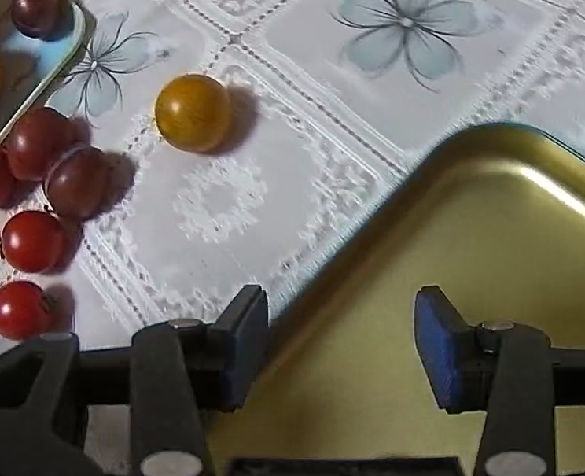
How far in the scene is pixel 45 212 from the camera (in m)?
0.28

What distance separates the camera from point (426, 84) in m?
0.27

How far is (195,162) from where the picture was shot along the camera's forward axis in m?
0.28

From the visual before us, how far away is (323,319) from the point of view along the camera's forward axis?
24.4 centimetres

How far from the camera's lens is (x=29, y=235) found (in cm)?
27.3

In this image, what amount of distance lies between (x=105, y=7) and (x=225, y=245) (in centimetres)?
18.2

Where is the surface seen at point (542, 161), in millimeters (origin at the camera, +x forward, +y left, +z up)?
(233, -107, 31)

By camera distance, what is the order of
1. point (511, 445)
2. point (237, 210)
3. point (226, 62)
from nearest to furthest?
1. point (511, 445)
2. point (237, 210)
3. point (226, 62)

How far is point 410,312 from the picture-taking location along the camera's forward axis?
0.792 feet

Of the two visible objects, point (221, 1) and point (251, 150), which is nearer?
point (251, 150)

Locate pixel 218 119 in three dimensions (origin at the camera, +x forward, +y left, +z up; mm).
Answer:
(266, 35, 54)

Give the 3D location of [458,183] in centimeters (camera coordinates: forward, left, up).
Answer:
(25.0, -7.2, 2.3)

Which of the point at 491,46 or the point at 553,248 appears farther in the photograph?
the point at 491,46

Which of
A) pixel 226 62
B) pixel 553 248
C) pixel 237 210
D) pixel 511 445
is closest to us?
pixel 511 445

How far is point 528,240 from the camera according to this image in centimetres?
23.8

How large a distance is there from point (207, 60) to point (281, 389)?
0.560 ft

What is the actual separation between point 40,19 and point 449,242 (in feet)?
0.89

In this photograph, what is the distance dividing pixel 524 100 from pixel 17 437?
0.26m

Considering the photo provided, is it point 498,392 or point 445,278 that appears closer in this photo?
point 498,392

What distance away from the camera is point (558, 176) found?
23.3 centimetres

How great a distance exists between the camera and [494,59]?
26.9 cm

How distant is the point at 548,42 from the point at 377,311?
0.16 metres
